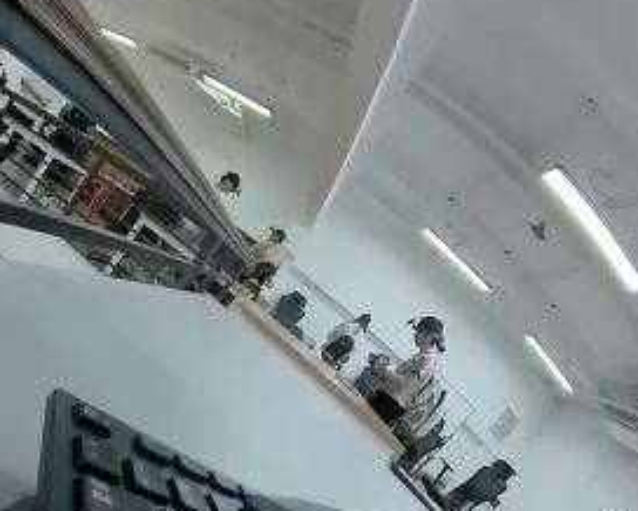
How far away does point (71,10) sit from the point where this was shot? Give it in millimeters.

231 millimeters

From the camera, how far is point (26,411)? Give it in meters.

0.117 meters

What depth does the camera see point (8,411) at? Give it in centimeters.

10.7 centimeters

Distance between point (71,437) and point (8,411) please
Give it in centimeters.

7.8 centimeters

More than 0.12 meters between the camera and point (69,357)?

yes

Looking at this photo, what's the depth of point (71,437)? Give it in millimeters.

75 millimeters

